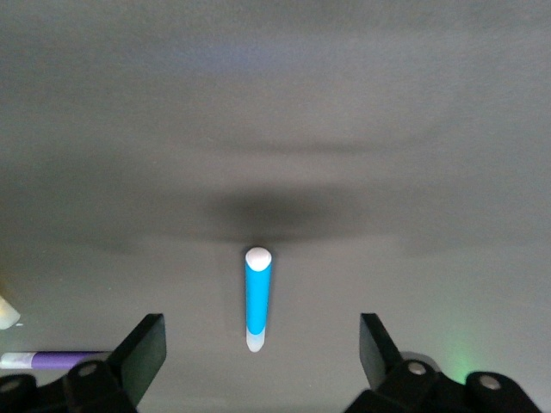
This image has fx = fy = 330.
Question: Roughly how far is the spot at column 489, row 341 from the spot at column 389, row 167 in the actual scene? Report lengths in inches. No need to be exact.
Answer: 9 in

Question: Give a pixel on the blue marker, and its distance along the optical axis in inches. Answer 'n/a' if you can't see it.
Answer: column 257, row 298, 9 in

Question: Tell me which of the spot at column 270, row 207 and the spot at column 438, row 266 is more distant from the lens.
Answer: the spot at column 438, row 266

